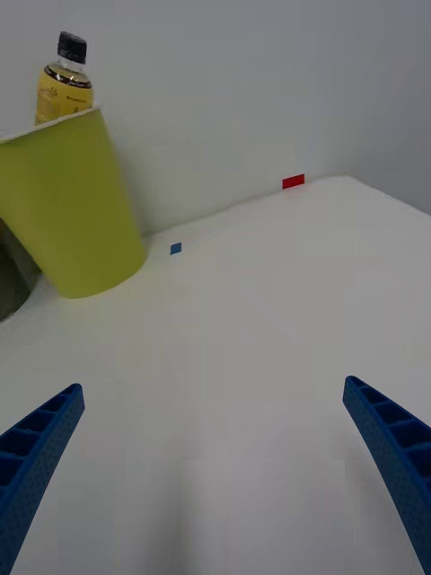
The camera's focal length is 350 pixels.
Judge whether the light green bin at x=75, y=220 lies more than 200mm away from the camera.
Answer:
yes
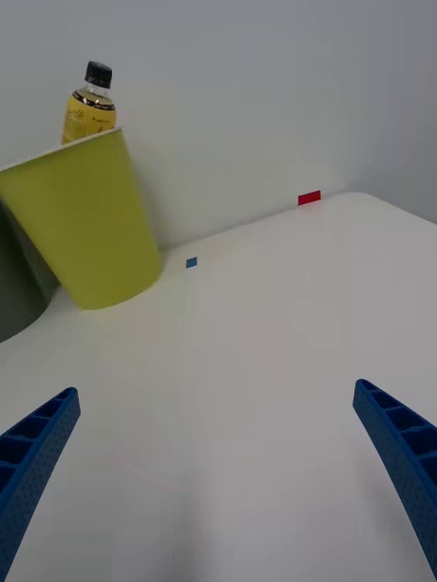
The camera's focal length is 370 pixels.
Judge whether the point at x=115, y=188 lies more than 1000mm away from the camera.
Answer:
no
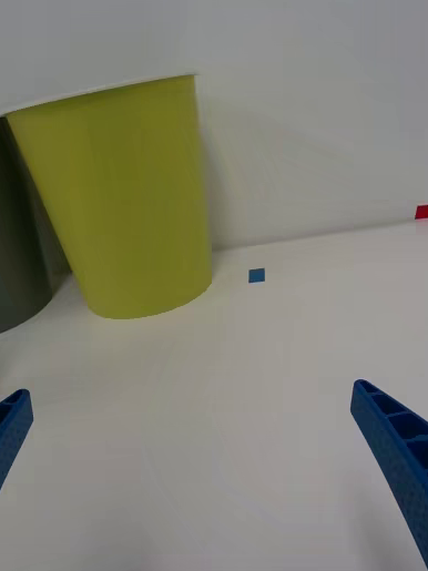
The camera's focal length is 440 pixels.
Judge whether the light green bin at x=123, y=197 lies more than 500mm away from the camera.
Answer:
no
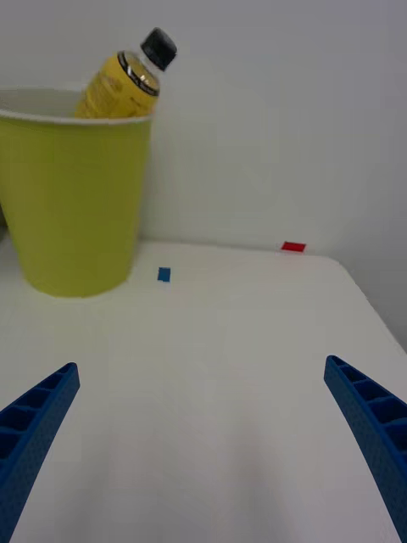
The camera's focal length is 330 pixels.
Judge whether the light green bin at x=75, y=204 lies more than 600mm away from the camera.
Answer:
no
